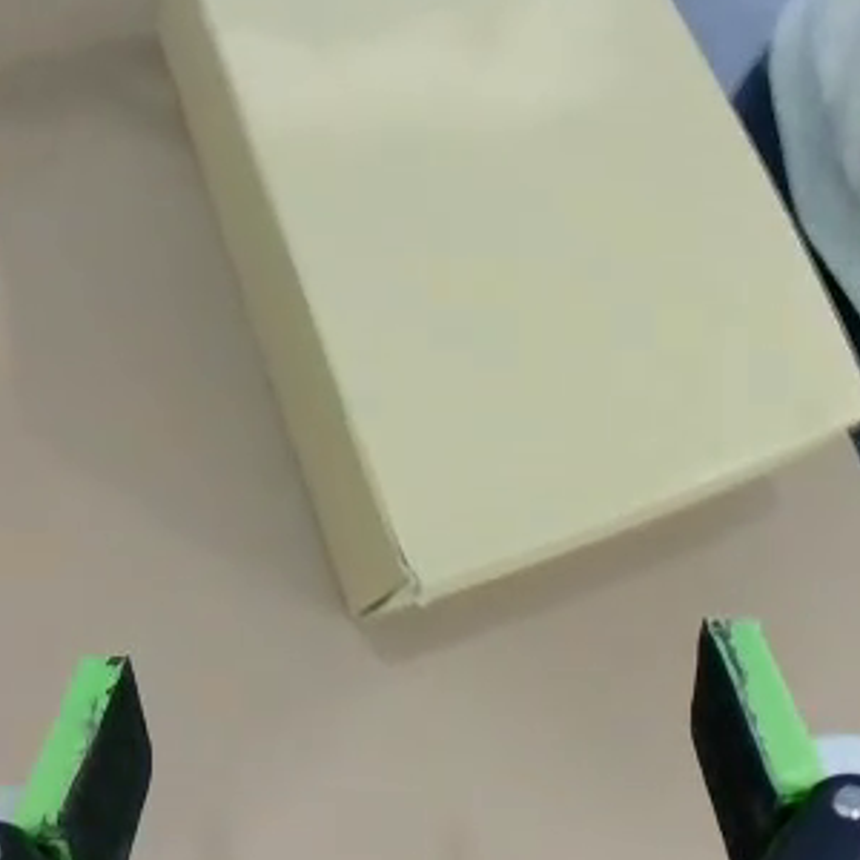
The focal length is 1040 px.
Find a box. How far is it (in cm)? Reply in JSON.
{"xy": [537, 302], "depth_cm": 38.8}
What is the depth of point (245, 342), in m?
0.496
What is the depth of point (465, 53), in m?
0.428
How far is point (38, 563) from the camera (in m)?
0.443
